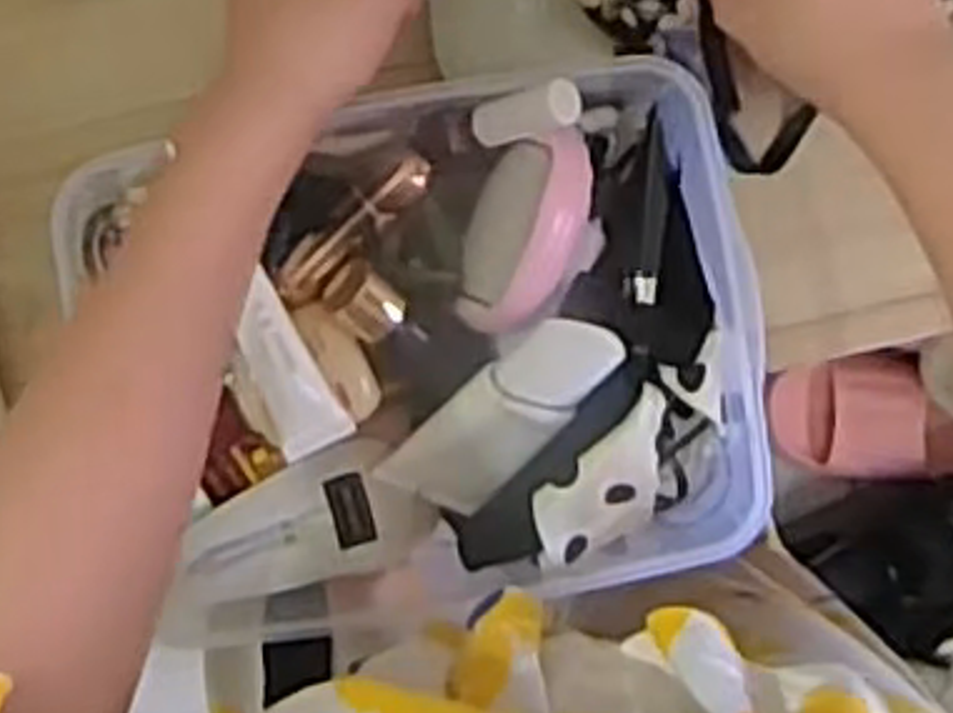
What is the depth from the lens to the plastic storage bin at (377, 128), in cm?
61.5
